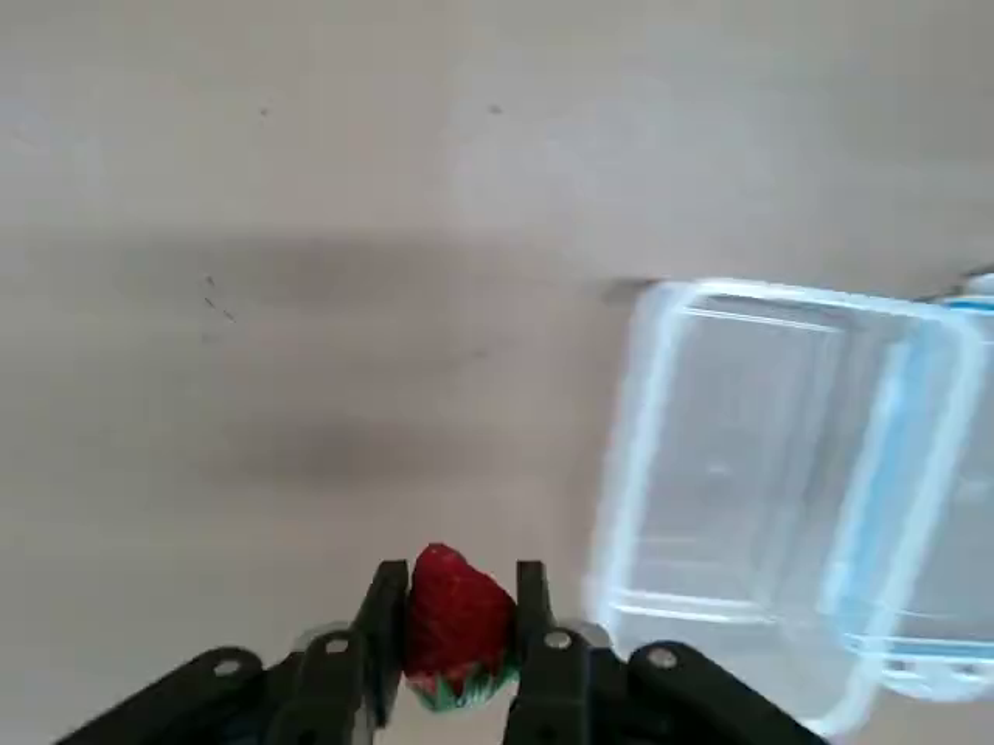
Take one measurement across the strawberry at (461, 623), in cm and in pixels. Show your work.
Real size: about 3.4 cm
Edges: (461, 553), (461, 706)
Size in pixels = 706 - 553 = 153 px
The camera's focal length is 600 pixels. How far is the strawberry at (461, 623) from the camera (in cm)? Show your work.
Distance = focal length * real size / size in pixels = 600 * 3.4 / 153 = 13.3 cm
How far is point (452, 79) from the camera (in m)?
0.267
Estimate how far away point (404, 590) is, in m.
0.148
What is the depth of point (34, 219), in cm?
27.9
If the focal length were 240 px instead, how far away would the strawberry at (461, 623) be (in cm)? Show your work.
Distance = focal length * real size / size in pixels = 240 * 3.4 / 153 = 5.3 cm
